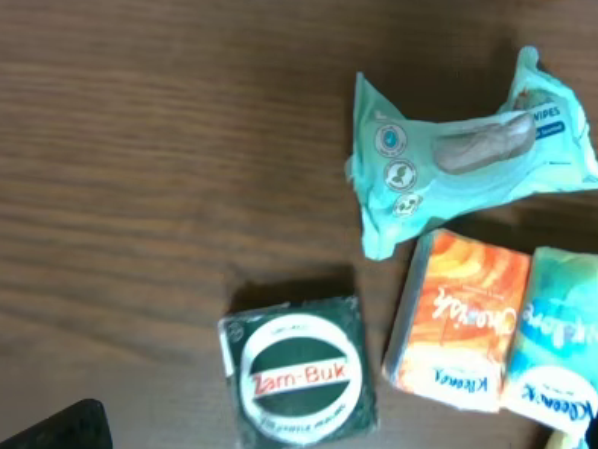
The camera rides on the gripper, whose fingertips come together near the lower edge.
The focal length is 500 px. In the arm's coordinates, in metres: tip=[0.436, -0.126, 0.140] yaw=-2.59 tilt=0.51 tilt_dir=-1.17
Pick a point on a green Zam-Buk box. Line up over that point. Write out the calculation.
Green Zam-Buk box: pixel (299, 375)
Spot straight below the gripper: (317, 344)
Error right in the image ≈ -0.008 m
Error up in the image ≈ -0.013 m
Image right, in the arm's axes = (cos(yaw), sin(yaw)) = (cos(-2.59), sin(-2.59)) = (-0.852, -0.524)
Image up, in the arm's axes = (-sin(yaw), cos(yaw)) = (0.524, -0.852)
Move = error right × image right + error up × image up = -0.008 × (-0.852, -0.524) + (-0.013) × (0.524, -0.852) = (0.000, 0.015) m
New position = tip + move = (0.436, -0.126) + (0.000, 0.015) = (0.436, -0.111) m
Length of the move = √(0.000² + 0.015²) = 0.015 m
Lined up already (within 0.02 m)? 0.015 < 0.02, so yes
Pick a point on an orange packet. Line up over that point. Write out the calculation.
Orange packet: pixel (464, 291)
Spot straight below the gripper: (317, 344)
Error right in the image ≈ 0.064 m
Error up in the image ≈ 0.024 m
Image right, in the arm's axes = (cos(yaw), sin(yaw)) = (cos(-2.59), sin(-2.59)) = (-0.852, -0.524)
Image up, in the arm's axes = (-sin(yaw), cos(yaw)) = (0.524, -0.852)
Move = error right × image right + error up × image up = 0.064 × (-0.852, -0.524) + 0.024 × (0.524, -0.852) = (-0.042, -0.054) m
New position = tip + move = (0.436, -0.126) + (-0.042, -0.054) = (0.394, -0.180) m
Length of the move = √((-0.042)² + (-0.054)²) = 0.068 m
Lined up already (within 0.02 m)? 0.068 ≥ 0.02, so no
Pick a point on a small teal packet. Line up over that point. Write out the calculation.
Small teal packet: pixel (434, 171)
Spot straight below the gripper: (317, 344)
Error right in the image ≈ 0.047 m
Error up in the image ≈ 0.075 m
Image right, in the arm's axes = (cos(yaw), sin(yaw)) = (cos(-2.59), sin(-2.59)) = (-0.852, -0.524)
Image up, in the arm's axes = (-sin(yaw), cos(yaw)) = (0.524, -0.852)
Move = error right × image right + error up × image up = 0.047 × (-0.852, -0.524) + 0.075 × (0.524, -0.852) = (-0.001, -0.089) m
New position = tip + move = (0.436, -0.126) + (-0.001, -0.089) = (0.435, -0.215) m
Length of the move = √((-0.001)² + (-0.089)²) = 0.089 m
Lined up already (within 0.02 m)? 0.089 ≥ 0.02, so no
